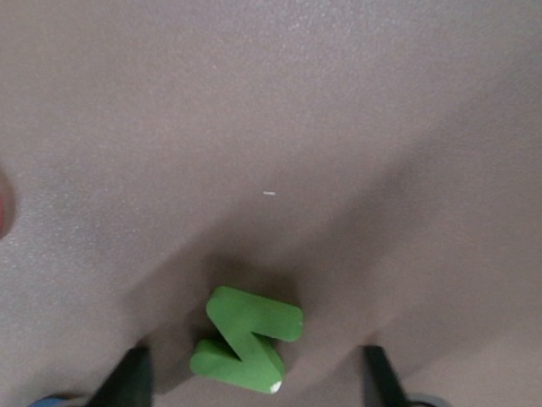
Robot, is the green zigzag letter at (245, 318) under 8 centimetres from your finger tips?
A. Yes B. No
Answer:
A. Yes
